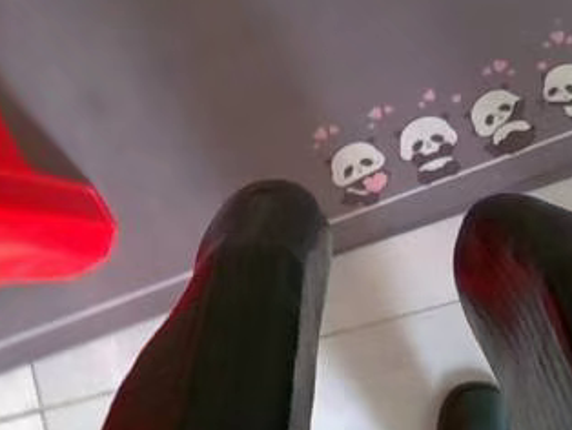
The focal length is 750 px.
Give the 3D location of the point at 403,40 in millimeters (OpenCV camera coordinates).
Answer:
(107, -159, 646)

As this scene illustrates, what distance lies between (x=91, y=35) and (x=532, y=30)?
1.325 feet

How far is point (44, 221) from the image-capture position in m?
0.558

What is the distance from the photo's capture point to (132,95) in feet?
2.208

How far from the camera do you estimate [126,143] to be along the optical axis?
2.206ft

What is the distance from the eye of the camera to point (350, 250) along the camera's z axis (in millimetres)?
649

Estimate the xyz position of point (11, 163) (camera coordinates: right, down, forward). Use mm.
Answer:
(-208, -41, 572)

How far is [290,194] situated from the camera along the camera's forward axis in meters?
0.095

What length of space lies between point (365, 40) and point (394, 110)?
6.9 cm

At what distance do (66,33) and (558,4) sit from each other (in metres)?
0.452

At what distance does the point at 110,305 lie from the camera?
2.207 feet

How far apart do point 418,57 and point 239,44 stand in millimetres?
163

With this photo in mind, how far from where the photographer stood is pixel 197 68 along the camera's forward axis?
0.667 metres

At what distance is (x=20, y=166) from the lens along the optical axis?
22.81 inches

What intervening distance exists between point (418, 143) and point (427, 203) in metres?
0.054

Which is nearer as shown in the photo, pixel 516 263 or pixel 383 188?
pixel 516 263

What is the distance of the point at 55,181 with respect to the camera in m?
0.604

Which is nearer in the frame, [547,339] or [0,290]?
[547,339]

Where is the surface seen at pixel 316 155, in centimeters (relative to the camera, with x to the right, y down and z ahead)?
(2.8, -5.4, 65.2)

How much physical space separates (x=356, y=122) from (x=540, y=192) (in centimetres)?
17.6
